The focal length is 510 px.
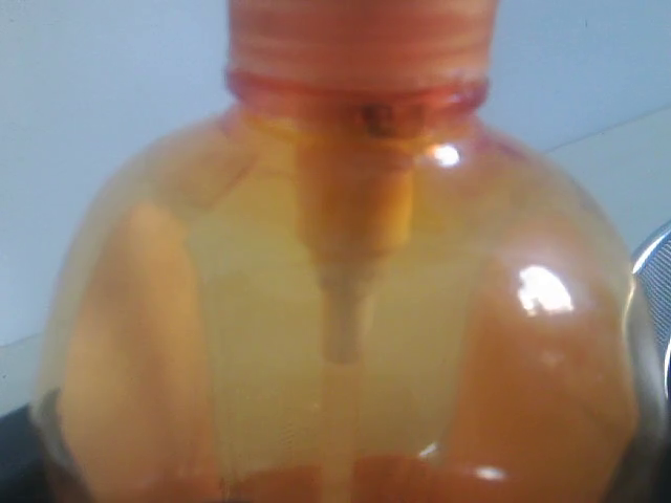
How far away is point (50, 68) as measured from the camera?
346mm

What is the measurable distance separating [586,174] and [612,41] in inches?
4.18

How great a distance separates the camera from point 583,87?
0.429 m

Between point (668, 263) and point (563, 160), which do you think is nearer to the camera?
point (668, 263)

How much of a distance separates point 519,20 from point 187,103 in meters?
0.255

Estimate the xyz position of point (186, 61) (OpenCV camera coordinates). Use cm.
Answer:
(-10.2, -11.6, 36.1)

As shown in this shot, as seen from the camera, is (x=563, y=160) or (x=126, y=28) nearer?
(x=126, y=28)

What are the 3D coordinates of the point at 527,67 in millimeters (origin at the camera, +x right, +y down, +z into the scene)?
(154, -128, 413)

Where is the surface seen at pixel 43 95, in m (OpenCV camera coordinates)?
(-0.196, -0.090, 0.353)

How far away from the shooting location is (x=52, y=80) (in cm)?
34.9

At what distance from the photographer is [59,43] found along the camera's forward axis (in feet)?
1.111

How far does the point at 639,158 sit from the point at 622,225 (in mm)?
84

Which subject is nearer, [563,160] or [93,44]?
[93,44]

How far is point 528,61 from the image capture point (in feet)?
1.346

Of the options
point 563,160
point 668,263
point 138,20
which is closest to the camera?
point 668,263

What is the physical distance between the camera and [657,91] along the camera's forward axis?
443 mm

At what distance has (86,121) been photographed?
368 mm

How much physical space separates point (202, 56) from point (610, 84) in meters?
0.328

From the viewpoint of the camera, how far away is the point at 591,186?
1.339 ft

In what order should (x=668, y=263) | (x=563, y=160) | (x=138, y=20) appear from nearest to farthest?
(x=668, y=263) < (x=138, y=20) < (x=563, y=160)

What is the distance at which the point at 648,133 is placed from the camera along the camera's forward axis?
43.7 centimetres

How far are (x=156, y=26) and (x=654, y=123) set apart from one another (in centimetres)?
40.7

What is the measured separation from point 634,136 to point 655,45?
73mm
